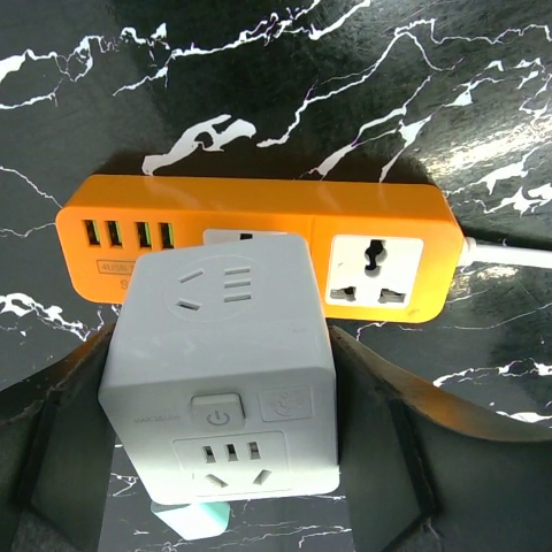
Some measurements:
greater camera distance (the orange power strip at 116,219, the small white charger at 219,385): The orange power strip
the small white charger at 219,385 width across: 6 centimeters
